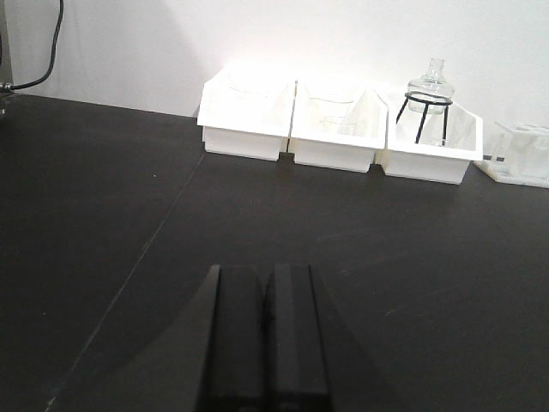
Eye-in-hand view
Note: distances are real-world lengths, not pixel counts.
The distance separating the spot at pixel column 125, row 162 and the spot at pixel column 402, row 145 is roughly 44.5 centimetres.
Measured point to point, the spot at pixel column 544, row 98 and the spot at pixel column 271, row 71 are 56.1 centimetres apart.
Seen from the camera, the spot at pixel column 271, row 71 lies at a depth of 89.3 centimetres.
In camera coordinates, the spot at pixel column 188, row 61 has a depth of 89.3 centimetres.
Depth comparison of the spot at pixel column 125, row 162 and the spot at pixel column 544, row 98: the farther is the spot at pixel column 544, row 98.
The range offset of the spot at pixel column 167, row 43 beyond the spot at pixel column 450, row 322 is 47.5 centimetres.
